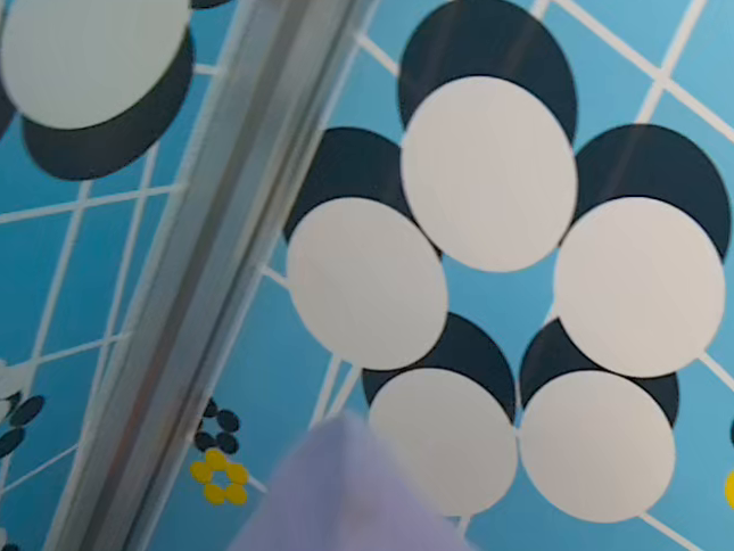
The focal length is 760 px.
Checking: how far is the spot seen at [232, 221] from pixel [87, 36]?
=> 0.114 metres.
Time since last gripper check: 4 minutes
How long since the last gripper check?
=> 4 minutes
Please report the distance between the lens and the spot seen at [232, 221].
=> 0.429 metres.
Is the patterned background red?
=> No, the background is blue.
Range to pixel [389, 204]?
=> 0.428 metres.
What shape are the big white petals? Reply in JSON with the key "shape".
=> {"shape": "oval"}
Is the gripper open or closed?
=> It can't be told for sure, as no clear pair of gripper jaws is visible.
